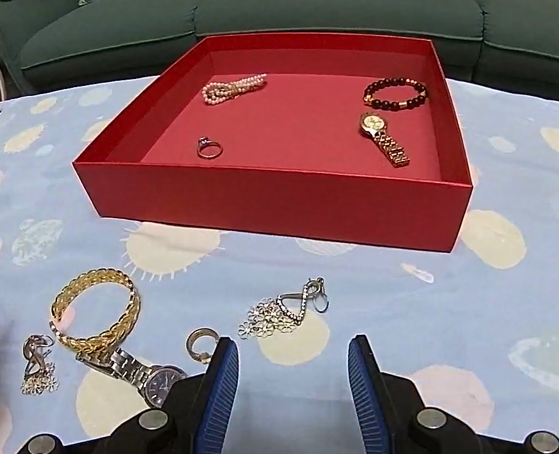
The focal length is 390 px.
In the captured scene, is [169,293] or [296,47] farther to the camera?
[296,47]

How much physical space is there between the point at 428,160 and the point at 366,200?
0.106 m

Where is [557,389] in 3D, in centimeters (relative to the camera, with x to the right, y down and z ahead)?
(13.4, 7.7, 13.9)

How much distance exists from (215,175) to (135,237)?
0.077 meters

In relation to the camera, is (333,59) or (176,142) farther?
(333,59)

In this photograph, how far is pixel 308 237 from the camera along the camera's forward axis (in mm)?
225

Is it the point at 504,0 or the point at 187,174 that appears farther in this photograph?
the point at 504,0

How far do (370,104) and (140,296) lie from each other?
9.94 inches

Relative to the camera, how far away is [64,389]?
168 millimetres

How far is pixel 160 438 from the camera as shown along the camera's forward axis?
0.067 meters

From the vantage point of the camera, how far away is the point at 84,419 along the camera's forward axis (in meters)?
0.156

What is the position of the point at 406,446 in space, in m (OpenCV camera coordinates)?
(0.026, 0.046, 0.068)

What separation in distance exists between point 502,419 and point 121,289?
0.698ft

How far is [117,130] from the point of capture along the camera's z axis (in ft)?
0.878

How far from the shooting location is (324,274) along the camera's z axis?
0.677 feet

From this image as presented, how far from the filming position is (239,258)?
0.221 metres

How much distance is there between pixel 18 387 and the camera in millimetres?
169

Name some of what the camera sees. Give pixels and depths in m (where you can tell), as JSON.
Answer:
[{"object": "pearl bracelet", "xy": [233, 89]}, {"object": "ring", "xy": [208, 147]}, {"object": "gold chain bracelet", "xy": [98, 310]}, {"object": "gold watch", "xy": [383, 140], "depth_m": 0.281}, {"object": "silver watch", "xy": [140, 370], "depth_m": 0.172}, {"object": "small hoop", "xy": [201, 343]}]
